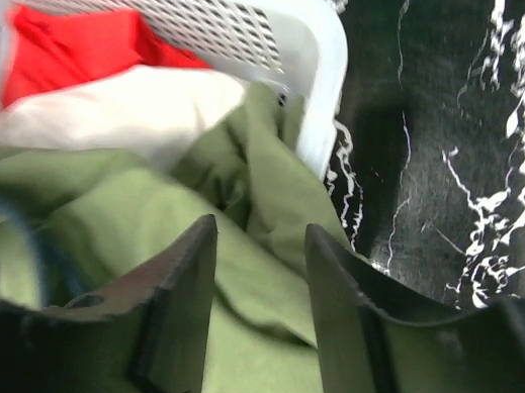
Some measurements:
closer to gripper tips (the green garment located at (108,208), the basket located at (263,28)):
the green garment
